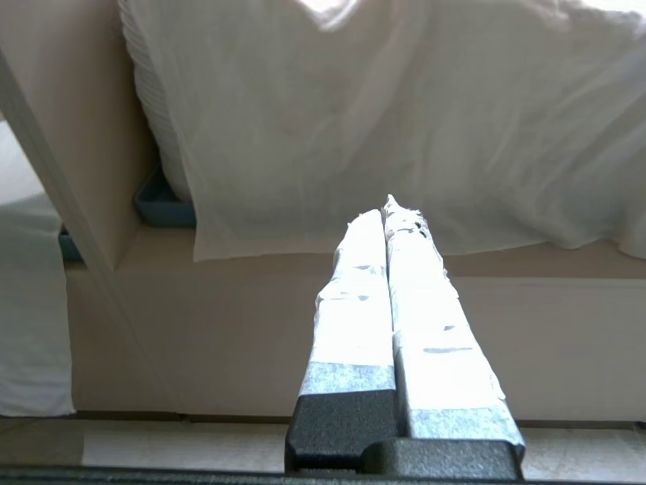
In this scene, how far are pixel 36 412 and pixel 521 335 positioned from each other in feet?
2.168

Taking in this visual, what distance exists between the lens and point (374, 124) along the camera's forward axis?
0.465m

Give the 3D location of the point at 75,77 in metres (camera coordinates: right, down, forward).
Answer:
(-0.247, -0.165, 0.445)

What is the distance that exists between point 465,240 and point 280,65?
28.6 centimetres

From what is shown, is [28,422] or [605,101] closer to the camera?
[605,101]

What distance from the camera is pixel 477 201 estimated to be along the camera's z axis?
1.624ft

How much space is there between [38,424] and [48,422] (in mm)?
17

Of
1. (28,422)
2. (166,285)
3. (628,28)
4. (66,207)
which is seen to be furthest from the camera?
(28,422)

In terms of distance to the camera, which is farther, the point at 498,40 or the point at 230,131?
the point at 230,131

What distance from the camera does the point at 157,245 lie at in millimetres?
553

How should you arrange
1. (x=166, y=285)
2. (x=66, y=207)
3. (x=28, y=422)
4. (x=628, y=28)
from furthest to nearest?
1. (x=28, y=422)
2. (x=166, y=285)
3. (x=66, y=207)
4. (x=628, y=28)

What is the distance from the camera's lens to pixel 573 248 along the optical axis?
507 millimetres

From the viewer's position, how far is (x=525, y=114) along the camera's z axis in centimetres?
44.5

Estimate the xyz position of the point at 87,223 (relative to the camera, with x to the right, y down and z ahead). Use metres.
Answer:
(-0.252, -0.020, 0.479)

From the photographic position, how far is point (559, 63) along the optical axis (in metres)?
0.411

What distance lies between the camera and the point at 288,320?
0.559 metres

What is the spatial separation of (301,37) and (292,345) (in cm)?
38.2

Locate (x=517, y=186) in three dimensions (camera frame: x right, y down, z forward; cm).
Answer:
(22.5, -6.4, 48.5)

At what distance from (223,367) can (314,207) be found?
0.283m

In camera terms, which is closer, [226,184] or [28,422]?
[226,184]

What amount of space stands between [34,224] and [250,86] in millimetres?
297

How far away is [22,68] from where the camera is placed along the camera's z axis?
1.257 feet

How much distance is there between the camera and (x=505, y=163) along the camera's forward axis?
1.552 feet
